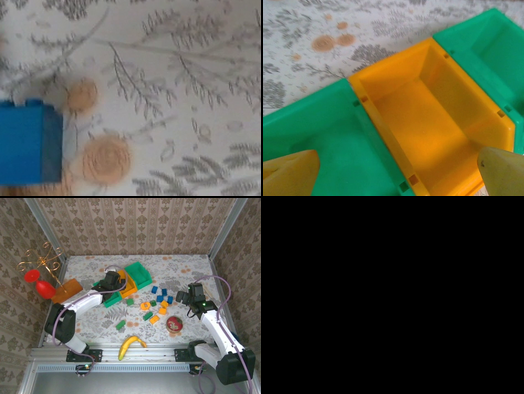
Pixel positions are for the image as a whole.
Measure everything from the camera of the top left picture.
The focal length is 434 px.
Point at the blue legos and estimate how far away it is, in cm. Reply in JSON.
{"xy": [20, 144], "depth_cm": 21.3}
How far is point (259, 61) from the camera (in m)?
0.244
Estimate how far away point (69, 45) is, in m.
0.259
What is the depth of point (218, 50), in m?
0.248
